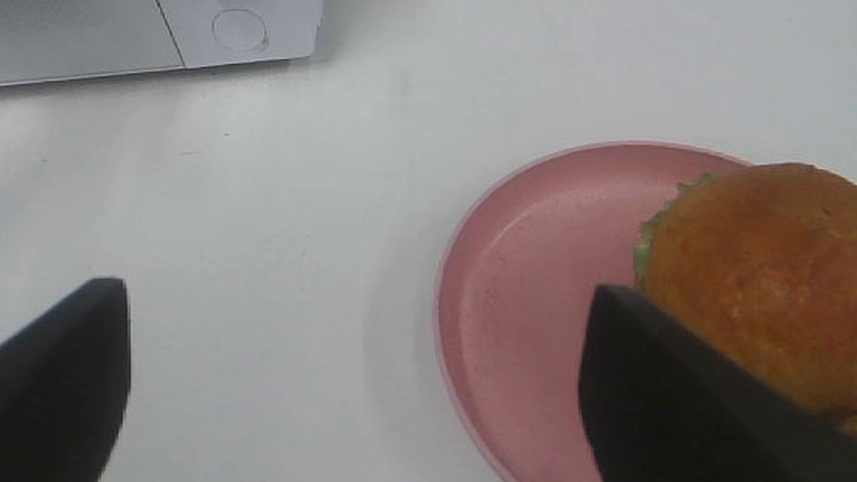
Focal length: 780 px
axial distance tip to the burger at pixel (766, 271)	0.116m.
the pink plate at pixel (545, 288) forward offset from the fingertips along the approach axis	0.232m.
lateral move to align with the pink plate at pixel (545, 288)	Right by 0.096m.
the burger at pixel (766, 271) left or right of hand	Right.
